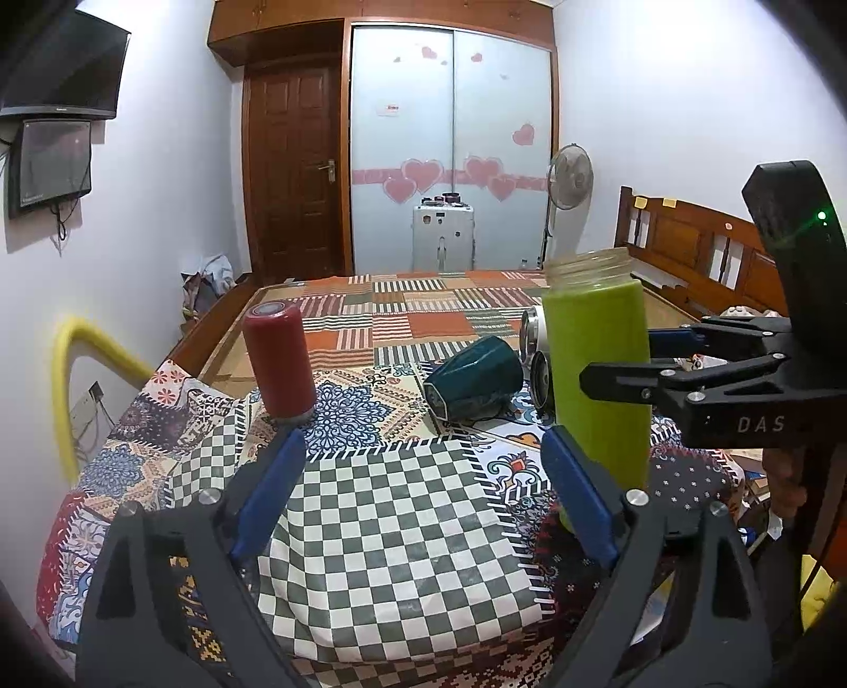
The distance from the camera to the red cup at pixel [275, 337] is 26 cm.
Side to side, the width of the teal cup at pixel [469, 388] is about 10 cm.
